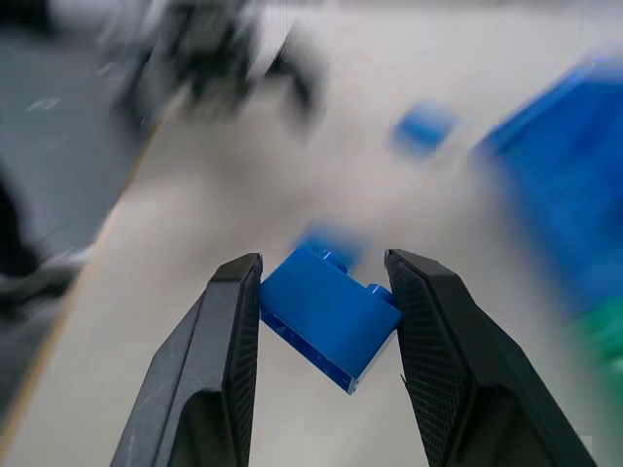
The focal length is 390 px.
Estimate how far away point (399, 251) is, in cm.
9.8
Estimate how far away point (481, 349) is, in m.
0.062
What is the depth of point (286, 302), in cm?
9.2
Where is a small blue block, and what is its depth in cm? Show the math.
Pixel: (426, 124)
Edges: (407, 113), (443, 140)
Span in the image = √((443 − 407)² + (140 − 113)²) = 45 px
Physical span ≈ 3.3 cm
Depth = focal length × physical span / span in the image = 390 × 3.3 / 45 = 28.6 cm
